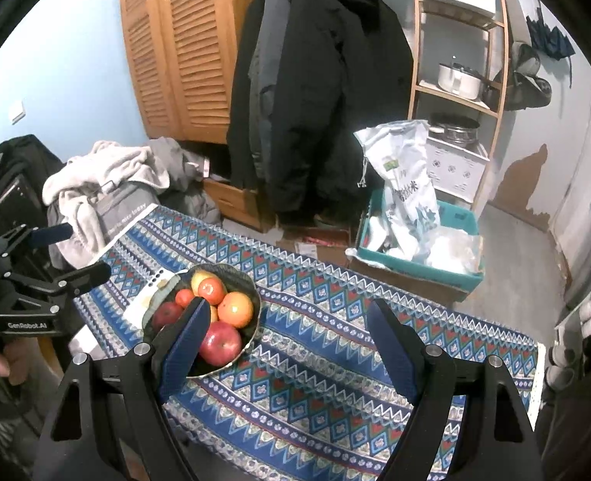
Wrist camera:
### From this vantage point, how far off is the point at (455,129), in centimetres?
It's about 60.5 centimetres away.

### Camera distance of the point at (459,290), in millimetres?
Close to 497 millimetres.

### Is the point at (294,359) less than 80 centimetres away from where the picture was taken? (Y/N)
Y

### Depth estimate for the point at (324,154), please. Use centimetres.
The camera is 65.5 centimetres from the point at (324,154).

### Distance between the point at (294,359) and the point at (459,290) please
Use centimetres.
Around 45.0 centimetres, point to point.

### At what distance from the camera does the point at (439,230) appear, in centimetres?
It's 52.1 centimetres away.

